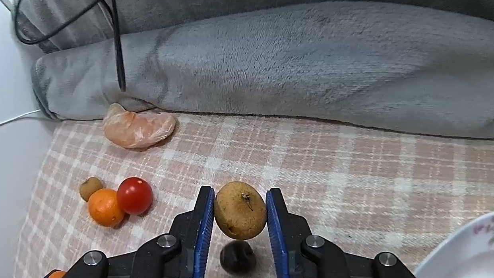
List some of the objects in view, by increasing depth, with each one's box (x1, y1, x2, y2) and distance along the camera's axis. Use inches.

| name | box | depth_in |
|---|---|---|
| black ball | [219, 241, 256, 276] | 5.5 |
| red tomato | [117, 177, 153, 215] | 7.2 |
| small orange fruit | [88, 189, 125, 227] | 7.3 |
| small brown nut | [79, 177, 104, 202] | 8.4 |
| peeled citrus segment | [103, 103, 176, 149] | 8.8 |

